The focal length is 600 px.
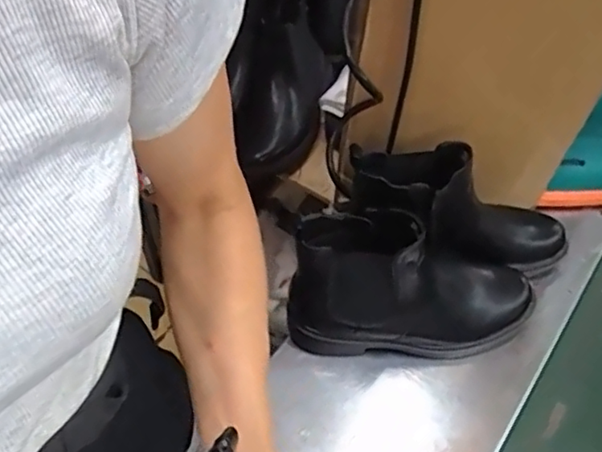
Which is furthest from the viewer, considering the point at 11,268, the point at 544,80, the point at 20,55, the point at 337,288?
the point at 544,80

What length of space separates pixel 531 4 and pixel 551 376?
1.388 feet

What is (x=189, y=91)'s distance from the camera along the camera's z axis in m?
0.30

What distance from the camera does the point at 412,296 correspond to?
0.56m

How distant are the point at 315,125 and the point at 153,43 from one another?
0.67 m

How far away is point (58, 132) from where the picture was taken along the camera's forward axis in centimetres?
22.3

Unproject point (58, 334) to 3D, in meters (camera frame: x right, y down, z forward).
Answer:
(-0.098, 0.044, 0.247)

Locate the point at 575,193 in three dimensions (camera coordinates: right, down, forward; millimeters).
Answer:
(344, -41, 742)

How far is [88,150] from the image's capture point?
247 mm

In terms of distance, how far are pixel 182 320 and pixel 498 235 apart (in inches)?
14.03

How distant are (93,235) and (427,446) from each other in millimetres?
427

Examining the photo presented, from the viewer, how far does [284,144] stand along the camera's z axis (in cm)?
87.0

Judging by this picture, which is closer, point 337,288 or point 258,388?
point 258,388

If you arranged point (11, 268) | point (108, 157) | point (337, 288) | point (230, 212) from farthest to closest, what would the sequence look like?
point (337, 288)
point (230, 212)
point (108, 157)
point (11, 268)

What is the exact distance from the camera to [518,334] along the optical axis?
0.63m

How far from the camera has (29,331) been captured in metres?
0.24

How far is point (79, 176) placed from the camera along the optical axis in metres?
0.24

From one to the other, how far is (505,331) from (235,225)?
34.3 cm

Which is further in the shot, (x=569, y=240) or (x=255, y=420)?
(x=569, y=240)

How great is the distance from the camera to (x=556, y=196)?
745mm

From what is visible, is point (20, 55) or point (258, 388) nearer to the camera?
point (20, 55)

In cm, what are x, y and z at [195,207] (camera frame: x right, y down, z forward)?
(-7.1, -1.2, 41.1)

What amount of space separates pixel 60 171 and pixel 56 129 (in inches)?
0.76
